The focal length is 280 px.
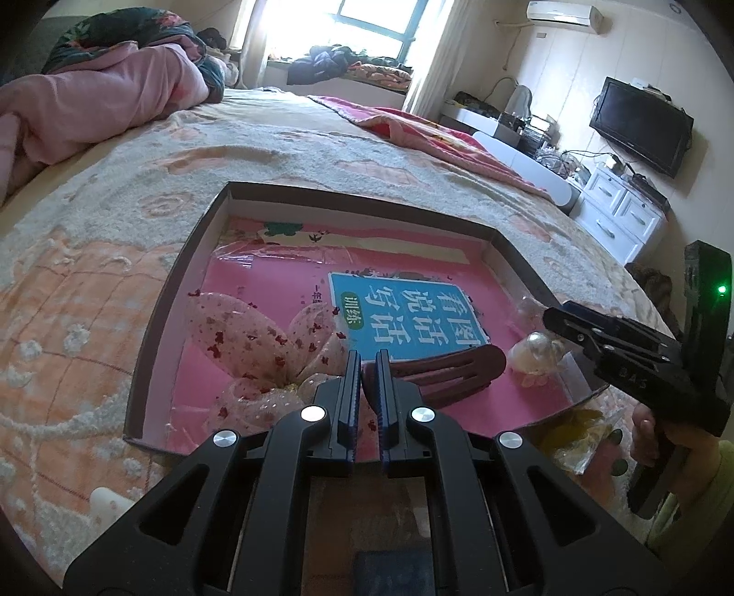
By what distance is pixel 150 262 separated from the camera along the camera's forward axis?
0.583 ft

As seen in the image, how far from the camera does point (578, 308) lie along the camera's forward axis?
196 millimetres

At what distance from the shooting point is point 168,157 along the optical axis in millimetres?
317

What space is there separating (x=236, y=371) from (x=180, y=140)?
49.4cm

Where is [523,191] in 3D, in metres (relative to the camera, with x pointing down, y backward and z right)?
(-0.342, -0.816, 0.536)

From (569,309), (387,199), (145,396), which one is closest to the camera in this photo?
(145,396)

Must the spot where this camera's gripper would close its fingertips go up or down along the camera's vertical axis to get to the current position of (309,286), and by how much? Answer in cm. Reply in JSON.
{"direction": "up", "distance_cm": 3.9}

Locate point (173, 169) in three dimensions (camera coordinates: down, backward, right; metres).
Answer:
(-0.169, -0.297, -0.266)

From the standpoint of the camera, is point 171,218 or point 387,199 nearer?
point 171,218

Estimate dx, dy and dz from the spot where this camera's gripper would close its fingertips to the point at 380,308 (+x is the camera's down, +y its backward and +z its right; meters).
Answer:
(-0.023, -0.070, 0.011)

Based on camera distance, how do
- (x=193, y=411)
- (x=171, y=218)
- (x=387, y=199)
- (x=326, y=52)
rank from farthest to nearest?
(x=326, y=52)
(x=387, y=199)
(x=171, y=218)
(x=193, y=411)

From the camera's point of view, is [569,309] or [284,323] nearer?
[284,323]

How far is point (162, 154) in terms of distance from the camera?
12.64 inches

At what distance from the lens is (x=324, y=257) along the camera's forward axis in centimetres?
23.0

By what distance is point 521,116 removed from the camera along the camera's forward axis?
1.979m

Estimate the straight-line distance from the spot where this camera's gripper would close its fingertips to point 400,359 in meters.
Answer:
0.047

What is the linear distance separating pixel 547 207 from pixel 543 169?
1.081m

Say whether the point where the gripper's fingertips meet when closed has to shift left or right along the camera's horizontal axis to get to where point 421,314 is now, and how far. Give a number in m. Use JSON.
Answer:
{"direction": "right", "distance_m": 0.041}

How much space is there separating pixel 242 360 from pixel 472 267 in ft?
0.843

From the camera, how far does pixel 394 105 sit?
92.18 inches

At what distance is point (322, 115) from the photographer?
0.793m

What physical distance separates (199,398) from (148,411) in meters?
0.034

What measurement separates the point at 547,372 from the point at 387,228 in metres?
0.200

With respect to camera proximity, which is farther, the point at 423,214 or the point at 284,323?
the point at 423,214

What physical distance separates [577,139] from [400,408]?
2434 millimetres

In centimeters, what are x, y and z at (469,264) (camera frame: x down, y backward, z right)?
(-3.1, -29.9, 11.5)

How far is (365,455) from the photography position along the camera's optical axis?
11.2 cm
